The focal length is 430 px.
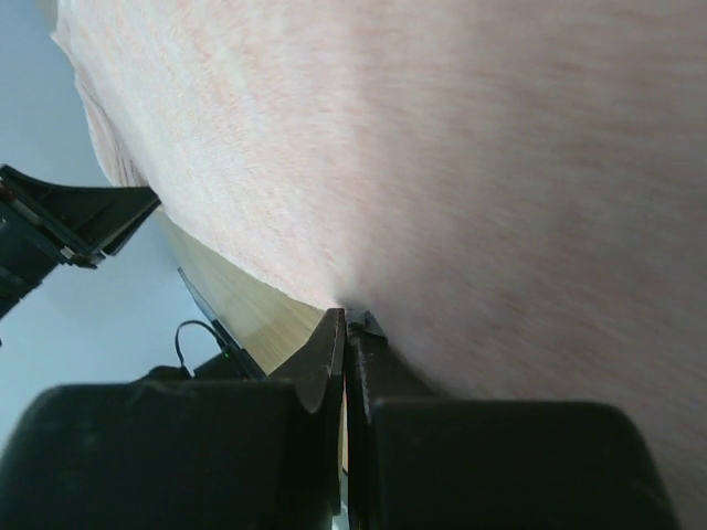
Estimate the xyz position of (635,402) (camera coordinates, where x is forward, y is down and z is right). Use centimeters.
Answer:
(7.1, 2.3, 4.7)

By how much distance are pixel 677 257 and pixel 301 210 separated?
9.8cm

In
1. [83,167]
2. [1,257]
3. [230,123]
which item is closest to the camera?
[230,123]

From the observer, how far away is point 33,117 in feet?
2.131

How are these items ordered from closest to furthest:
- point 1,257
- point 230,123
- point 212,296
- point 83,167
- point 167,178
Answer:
point 230,123
point 167,178
point 1,257
point 212,296
point 83,167

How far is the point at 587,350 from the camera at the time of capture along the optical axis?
0.075 metres

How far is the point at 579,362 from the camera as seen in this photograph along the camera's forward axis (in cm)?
7.9

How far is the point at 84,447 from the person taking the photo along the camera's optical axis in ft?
0.105

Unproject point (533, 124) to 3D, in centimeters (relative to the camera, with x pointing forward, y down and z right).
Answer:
(6.2, -2.0, 2.6)

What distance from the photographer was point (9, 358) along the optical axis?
28.78 inches

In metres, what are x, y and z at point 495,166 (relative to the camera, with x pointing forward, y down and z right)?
(0.071, -0.016, 0.023)

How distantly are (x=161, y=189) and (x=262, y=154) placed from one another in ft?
0.812

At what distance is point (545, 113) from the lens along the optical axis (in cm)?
6.0

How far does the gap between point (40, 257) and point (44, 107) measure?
0.408 m

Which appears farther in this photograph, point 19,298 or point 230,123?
point 19,298

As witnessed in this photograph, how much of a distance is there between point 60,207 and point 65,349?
0.518m

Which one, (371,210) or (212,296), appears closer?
(371,210)

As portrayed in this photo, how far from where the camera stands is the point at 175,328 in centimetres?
88.7

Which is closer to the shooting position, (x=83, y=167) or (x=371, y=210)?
(x=371, y=210)

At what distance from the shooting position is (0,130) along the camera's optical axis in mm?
634

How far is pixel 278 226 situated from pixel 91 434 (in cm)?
12.6

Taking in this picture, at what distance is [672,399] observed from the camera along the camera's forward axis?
0.215 ft
